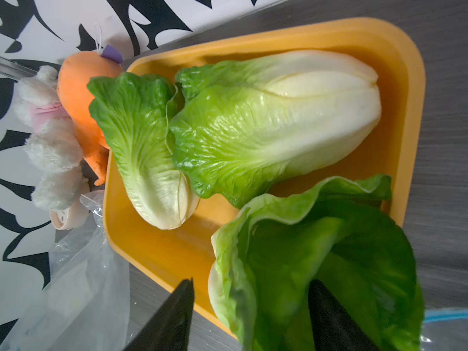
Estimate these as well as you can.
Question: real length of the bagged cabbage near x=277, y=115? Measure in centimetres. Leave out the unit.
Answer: 16.6

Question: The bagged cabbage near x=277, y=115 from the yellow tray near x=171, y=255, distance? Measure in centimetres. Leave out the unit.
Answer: 22.6

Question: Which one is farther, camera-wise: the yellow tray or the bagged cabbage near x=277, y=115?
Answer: yellow tray

